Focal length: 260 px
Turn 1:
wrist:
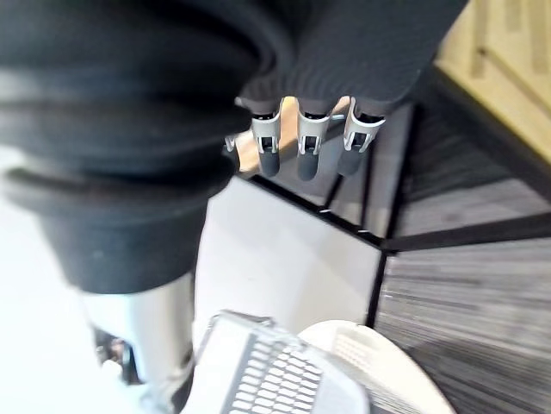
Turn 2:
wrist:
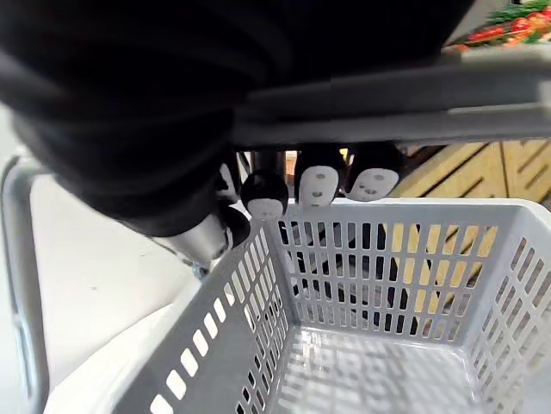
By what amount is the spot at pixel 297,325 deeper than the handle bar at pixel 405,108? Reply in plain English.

Looks like 29.5 cm.

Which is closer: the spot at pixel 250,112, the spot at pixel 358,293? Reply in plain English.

The spot at pixel 250,112, I think.

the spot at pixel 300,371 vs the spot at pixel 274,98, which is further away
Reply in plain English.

Farther: the spot at pixel 300,371

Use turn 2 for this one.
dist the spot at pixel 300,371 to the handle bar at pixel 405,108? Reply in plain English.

Just about 32.3 cm.

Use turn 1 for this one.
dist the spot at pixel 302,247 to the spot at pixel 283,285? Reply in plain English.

Estimated: 13.9 cm.

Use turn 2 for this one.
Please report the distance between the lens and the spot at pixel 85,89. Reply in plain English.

Approximately 4.3 cm.

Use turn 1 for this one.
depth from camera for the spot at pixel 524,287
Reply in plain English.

It's about 60.9 cm away.

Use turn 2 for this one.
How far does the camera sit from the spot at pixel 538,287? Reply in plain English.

18.5 cm from the camera.

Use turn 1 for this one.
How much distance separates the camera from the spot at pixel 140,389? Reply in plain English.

Maybe 10.1 cm.

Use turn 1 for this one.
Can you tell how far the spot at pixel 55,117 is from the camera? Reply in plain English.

The camera is 4.6 cm from the spot at pixel 55,117.

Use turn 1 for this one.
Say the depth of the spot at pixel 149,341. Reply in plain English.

8.6 cm from the camera.

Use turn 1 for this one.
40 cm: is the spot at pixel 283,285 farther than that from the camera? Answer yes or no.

yes

